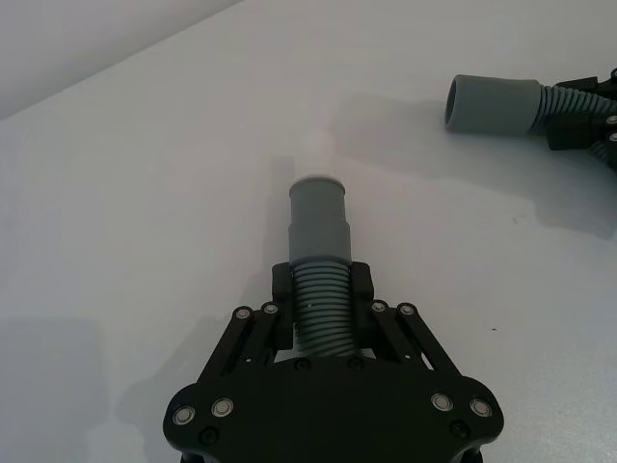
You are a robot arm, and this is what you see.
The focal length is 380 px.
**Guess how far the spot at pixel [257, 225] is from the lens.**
8.3 inches

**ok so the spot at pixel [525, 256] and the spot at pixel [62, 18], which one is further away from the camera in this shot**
The spot at pixel [62, 18]

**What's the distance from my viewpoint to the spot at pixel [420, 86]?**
9.8 inches

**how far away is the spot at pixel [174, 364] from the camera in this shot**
7.0 inches

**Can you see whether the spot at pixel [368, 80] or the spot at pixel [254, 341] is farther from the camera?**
The spot at pixel [368, 80]

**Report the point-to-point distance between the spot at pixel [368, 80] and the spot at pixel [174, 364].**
8.1 inches

